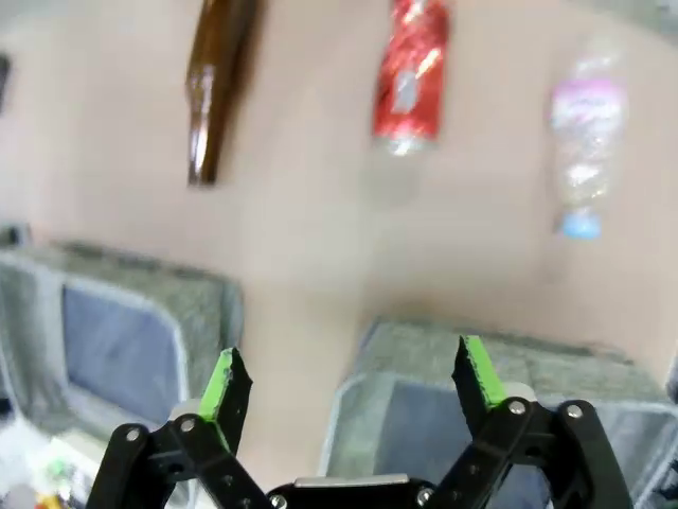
**Estimate depth: the red can at x=408, y=74. Use a full sentence.**
The distance between the lens and the red can at x=408, y=74 is 25.3 cm.

**nearer the camera? pixel x=39, y=194 or pixel x=414, y=160
Use a full sentence.**
In this photo, of pixel x=39, y=194 and pixel x=414, y=160, the one closer to the camera is pixel x=414, y=160.

**Tell me the distance from the camera to pixel x=297, y=30. Use a full sentence.**
Relative to the camera, pixel x=297, y=30 sits at a depth of 31.1 cm.

**Are the camera and pixel x=631, y=475 more than 12 cm apart?**
Yes.

**Not the pixel distance, the real one: how far is pixel x=65, y=372 from the red can at x=408, y=74? Use a full sentence.**
The estimated distance from the red can at x=408, y=74 to pixel x=65, y=372 is 52.0 cm.

